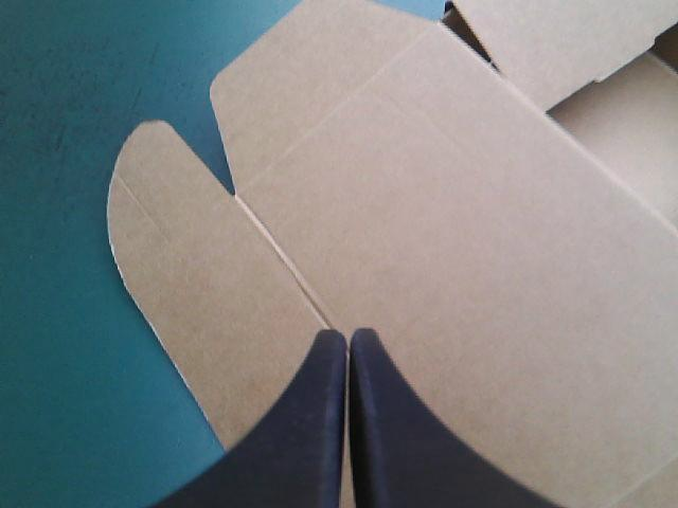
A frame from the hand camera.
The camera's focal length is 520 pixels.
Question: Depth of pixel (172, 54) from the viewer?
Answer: 18.5 in or so.

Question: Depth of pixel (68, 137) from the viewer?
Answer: 17.0 in or so.

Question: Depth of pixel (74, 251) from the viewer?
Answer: 15.2 in or so.

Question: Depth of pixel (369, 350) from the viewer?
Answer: 4.2 in or so.

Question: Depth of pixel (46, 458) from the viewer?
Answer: 12.8 in or so.

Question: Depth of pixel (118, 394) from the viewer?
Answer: 13.5 in or so.

